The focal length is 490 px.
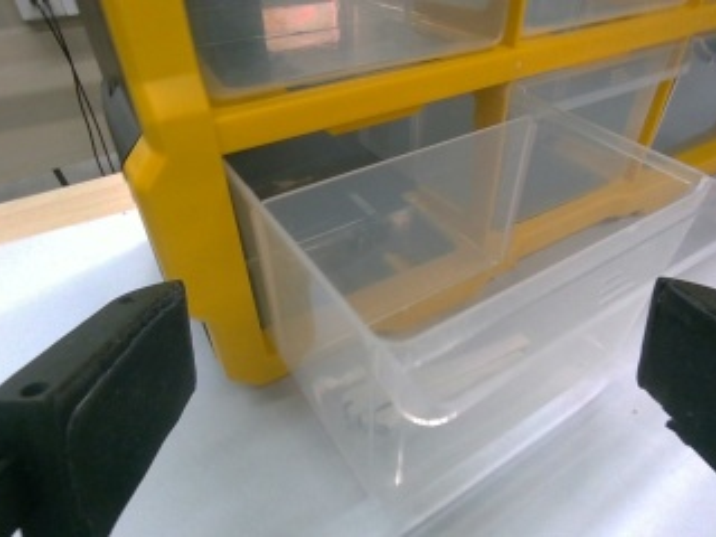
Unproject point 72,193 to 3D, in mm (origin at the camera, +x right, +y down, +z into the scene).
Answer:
(-225, -59, 386)

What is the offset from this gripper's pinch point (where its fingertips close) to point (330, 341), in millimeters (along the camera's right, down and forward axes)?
(-19, 11, 10)

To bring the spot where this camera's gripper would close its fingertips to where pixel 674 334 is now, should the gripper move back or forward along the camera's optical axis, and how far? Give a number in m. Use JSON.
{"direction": "back", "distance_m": 0.031}

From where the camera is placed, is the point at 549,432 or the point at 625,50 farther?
the point at 625,50

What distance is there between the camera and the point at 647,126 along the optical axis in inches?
10.53

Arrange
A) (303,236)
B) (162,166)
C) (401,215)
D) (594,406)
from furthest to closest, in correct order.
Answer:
(594,406) > (401,215) > (303,236) > (162,166)

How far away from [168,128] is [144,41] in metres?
0.021

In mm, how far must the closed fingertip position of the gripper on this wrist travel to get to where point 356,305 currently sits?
85

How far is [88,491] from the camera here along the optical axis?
0.201ft

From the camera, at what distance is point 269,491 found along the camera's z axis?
17.3 cm

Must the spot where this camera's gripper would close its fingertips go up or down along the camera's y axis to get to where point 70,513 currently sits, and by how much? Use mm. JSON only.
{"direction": "down", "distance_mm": 22}

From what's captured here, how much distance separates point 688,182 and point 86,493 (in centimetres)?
16.3

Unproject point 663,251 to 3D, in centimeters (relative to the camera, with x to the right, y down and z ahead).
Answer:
(8.1, -0.4, 12.7)

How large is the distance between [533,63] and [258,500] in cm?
19.3

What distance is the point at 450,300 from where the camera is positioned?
0.229 metres

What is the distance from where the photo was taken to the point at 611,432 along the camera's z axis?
188 mm

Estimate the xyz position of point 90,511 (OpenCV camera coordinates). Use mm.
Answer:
(-34, 31, 62)

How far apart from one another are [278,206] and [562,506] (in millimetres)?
141

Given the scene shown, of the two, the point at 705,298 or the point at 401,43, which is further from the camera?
the point at 401,43

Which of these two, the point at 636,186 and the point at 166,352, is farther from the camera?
the point at 636,186

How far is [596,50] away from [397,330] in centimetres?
14.8

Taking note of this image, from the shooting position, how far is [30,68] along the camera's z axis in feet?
3.710

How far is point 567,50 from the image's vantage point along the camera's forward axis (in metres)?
0.194

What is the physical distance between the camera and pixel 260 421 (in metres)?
0.194

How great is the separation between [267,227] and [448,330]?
2.29 inches

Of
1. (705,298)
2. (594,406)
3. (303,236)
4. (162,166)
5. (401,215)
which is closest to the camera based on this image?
(705,298)

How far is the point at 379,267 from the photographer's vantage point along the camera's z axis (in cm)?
18.8
